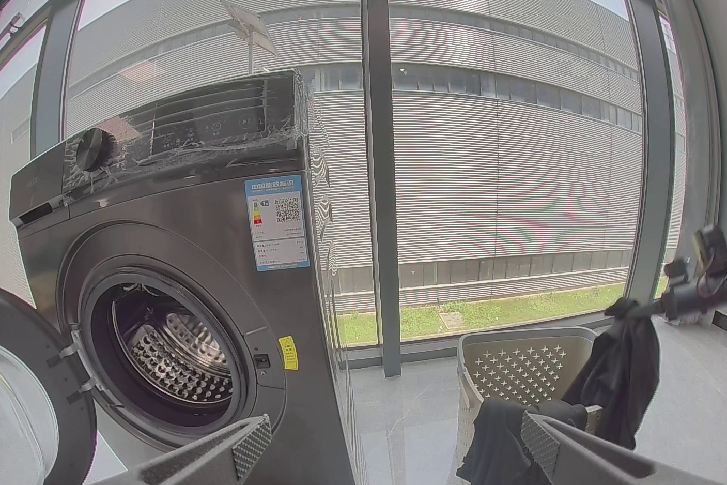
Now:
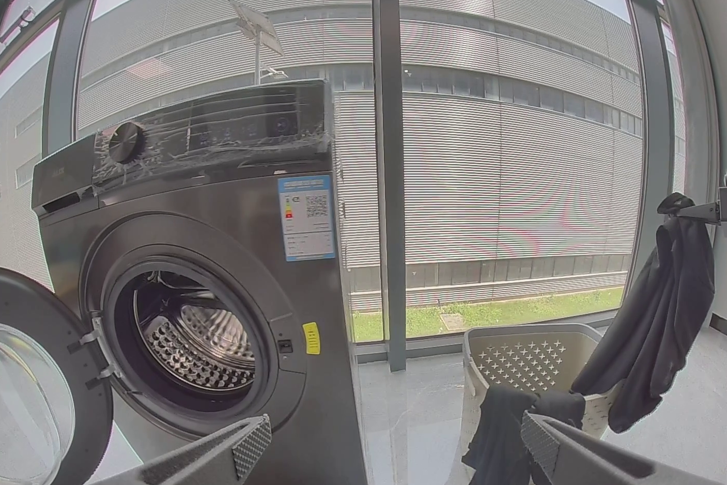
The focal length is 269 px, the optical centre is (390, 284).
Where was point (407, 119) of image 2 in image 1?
[402, 117]
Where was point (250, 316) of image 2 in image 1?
[224, 329]
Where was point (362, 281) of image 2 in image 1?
[358, 281]
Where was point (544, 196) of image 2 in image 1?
[543, 193]
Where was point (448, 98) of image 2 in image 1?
[444, 96]
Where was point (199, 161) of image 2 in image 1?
[163, 165]
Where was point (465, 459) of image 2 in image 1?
[460, 472]
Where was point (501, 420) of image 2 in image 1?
[496, 436]
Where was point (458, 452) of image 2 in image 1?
[454, 463]
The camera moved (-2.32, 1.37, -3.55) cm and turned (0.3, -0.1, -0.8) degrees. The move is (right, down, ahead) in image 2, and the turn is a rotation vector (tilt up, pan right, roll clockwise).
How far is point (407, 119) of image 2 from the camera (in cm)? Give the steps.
Same point in image 1: (402, 117)
Lens distortion: too large to triangulate
Estimated depth ~ 88.6 cm
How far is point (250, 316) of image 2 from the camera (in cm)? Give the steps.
Same point in image 1: (224, 329)
Lens distortion: too large to triangulate
Estimated depth ~ 37.6 cm
